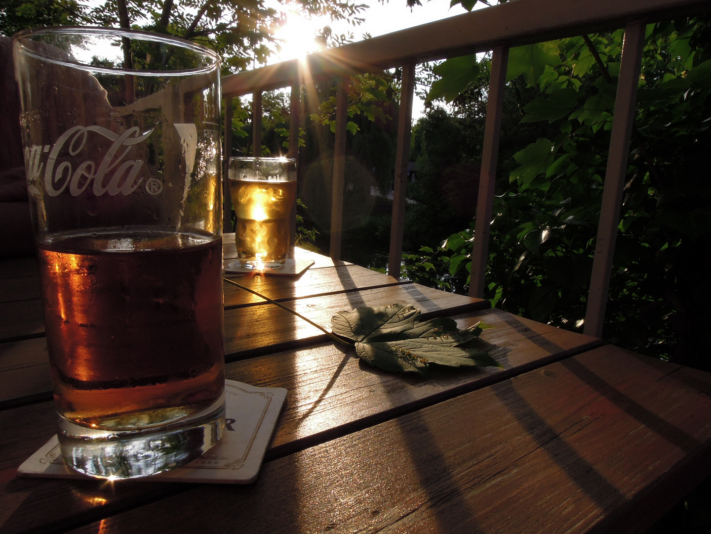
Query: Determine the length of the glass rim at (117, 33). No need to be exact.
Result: 7cm.
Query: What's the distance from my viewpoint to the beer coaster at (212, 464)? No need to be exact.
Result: 21cm.
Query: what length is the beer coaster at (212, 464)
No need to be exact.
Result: 10cm.
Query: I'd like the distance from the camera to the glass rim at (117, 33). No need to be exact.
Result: 21cm.
